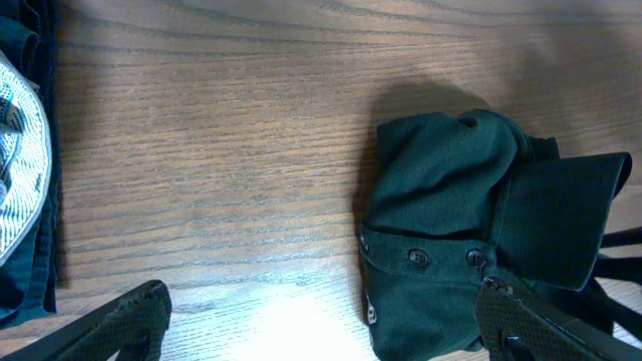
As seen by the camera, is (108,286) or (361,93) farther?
(361,93)

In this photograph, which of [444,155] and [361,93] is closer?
[444,155]

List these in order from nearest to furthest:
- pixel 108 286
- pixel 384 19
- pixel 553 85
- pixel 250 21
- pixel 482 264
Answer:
pixel 482 264
pixel 108 286
pixel 250 21
pixel 384 19
pixel 553 85

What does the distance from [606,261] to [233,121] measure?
0.284 metres

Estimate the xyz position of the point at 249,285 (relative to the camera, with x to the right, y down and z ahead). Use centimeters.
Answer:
(-6.0, 8.3, 25.9)

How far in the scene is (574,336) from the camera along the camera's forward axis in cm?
6.5

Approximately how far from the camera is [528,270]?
0.209 metres

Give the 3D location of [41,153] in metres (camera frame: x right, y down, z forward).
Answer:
(-0.144, -0.014, 0.164)

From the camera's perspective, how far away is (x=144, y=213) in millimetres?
241

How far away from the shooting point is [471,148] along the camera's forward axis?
0.756 feet

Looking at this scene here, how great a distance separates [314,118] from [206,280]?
15.5 centimetres

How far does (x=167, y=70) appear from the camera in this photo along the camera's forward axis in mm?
244

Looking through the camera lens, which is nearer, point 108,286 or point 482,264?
point 482,264

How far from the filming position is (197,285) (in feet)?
0.820

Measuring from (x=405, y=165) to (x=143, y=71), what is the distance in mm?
203

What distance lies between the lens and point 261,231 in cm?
26.1

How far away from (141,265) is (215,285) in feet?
0.181

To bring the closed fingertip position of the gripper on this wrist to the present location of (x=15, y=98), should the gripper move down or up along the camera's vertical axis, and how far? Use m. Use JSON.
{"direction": "up", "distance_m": 0.073}

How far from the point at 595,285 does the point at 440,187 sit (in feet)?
0.461

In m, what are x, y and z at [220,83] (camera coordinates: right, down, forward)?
(-0.081, -0.076, 0.253)

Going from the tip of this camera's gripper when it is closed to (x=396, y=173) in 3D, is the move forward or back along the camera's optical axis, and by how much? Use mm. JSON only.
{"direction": "forward", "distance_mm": 134}

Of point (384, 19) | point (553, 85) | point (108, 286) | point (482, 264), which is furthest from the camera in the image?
point (553, 85)

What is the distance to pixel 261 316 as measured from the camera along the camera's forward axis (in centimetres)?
26.2

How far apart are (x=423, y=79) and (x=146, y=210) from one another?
256 mm

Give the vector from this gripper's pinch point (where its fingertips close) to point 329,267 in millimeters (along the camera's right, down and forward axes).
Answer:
(6, 39, 180)

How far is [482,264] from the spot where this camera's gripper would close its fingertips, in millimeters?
160

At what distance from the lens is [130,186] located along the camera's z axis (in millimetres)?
238
